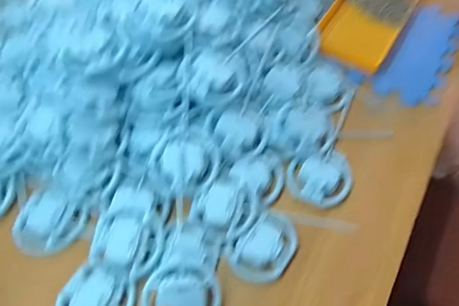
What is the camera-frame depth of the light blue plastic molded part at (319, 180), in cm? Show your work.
Opposite edges: (285, 179), (352, 179)
Real size across the view ≈ 10.9 cm
Apparent size = 352 - 285 = 67 px
Focal length ≈ 400 px
Depth = focal length * real size / apparent size = 400 * 10.9 / 67 = 65.1 cm
